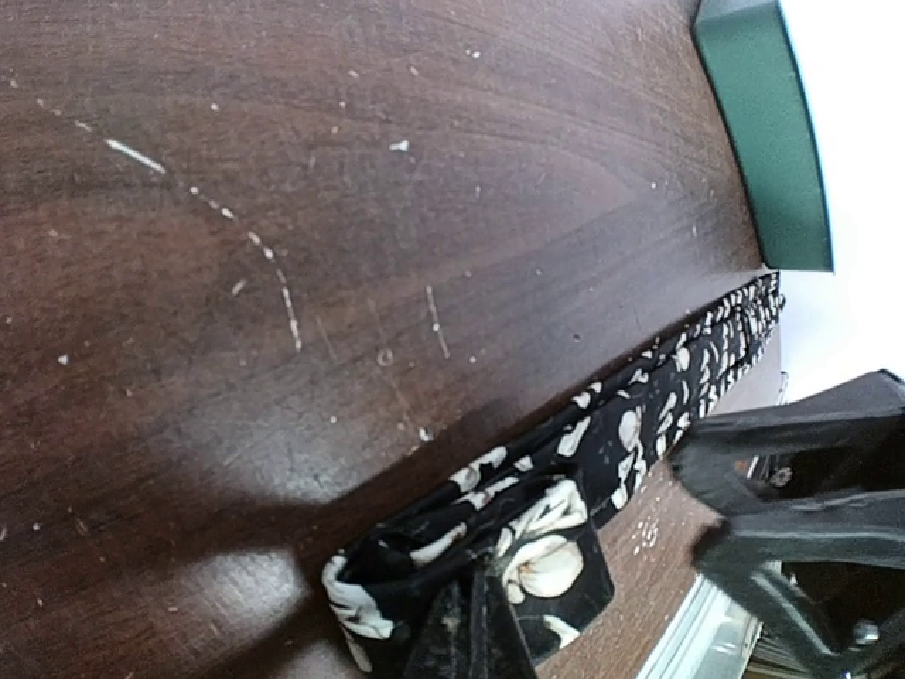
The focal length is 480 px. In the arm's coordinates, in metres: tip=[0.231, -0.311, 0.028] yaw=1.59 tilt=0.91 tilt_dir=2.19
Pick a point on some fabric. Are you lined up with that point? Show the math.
Fabric: at (482, 579)
Spot straight below the gripper: (406, 567)
Gap right in the picture: about -0.003 m
Gap up in the picture: about 0.007 m (as if seen from straight overhead; perspective puts the point's pixel below the landing spot)
Picture right, in the arm's axes = (cos(yaw), sin(yaw)) = (cos(1.59), sin(1.59)) = (-0.019, 1.000)
Picture up, in the arm's axes = (-sin(yaw), cos(yaw)) = (-1.000, -0.019)
Move = gap right * picture right + gap up * picture up = -0.003 * (-0.019, 1.000) + 0.007 * (-1.000, -0.019) = (-0.007, -0.003) m
New position = tip + move = (0.231, -0.311) + (-0.007, -0.003) = (0.224, -0.314) m
Length of the move = sqrt((-0.007)^2 + (-0.003)^2) = 0.008 m
Lined up (within 0.02 m)? 0.008 < 0.02, so yes
